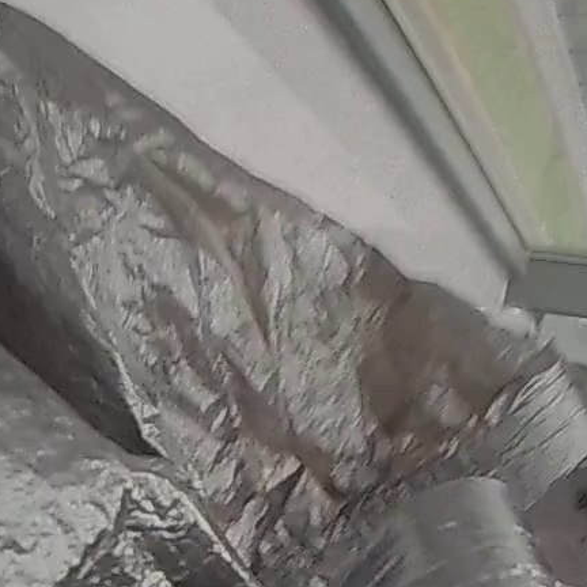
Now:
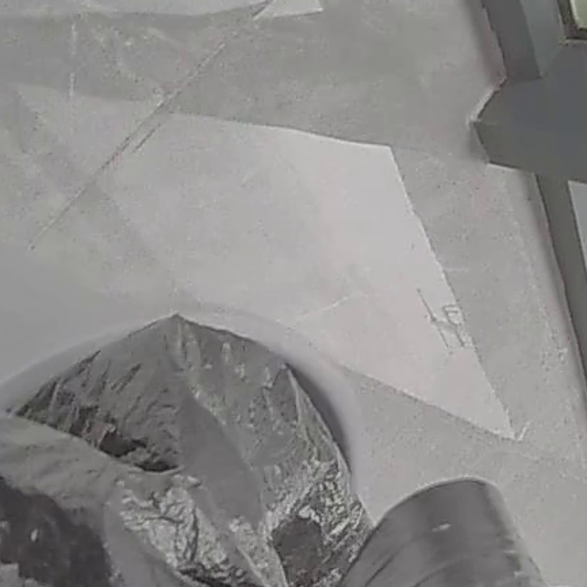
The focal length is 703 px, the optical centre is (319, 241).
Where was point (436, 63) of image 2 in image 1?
out of view
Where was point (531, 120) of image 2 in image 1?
out of view
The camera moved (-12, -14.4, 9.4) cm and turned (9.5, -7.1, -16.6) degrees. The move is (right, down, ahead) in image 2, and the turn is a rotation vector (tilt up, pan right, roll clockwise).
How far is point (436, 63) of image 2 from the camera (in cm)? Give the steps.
Match in image 1: out of view, so can't triangulate
Estimated depth ≈ 64.6 cm
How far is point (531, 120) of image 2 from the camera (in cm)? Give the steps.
Match in image 1: out of view, so can't triangulate
Estimated depth ≈ 66.4 cm
